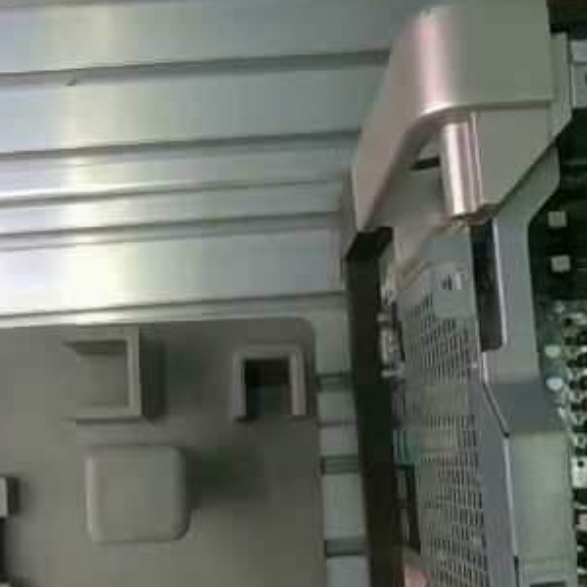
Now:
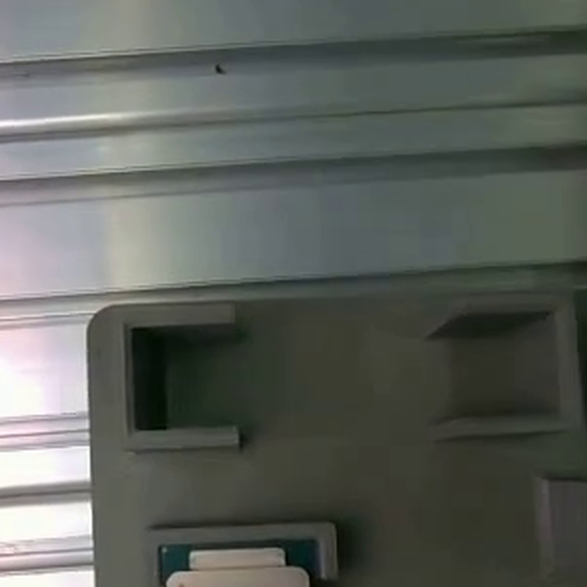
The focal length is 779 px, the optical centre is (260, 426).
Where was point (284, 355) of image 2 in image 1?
out of view
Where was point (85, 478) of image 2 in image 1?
out of view
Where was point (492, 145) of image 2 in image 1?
[137, 222]
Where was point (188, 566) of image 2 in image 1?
out of view
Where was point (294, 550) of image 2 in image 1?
out of view
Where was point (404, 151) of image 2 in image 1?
[76, 226]
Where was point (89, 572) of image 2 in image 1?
out of view
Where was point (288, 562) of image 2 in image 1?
out of view
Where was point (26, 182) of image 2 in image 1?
out of view
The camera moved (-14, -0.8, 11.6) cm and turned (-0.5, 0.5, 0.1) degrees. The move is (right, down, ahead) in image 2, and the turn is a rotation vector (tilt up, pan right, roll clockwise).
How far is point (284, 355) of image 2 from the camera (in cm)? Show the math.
Match in image 1: out of view, so can't triangulate
Depth by eye: about 24.7 cm
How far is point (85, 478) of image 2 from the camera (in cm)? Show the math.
Match in image 1: out of view, so can't triangulate
Depth by eye: about 25.1 cm
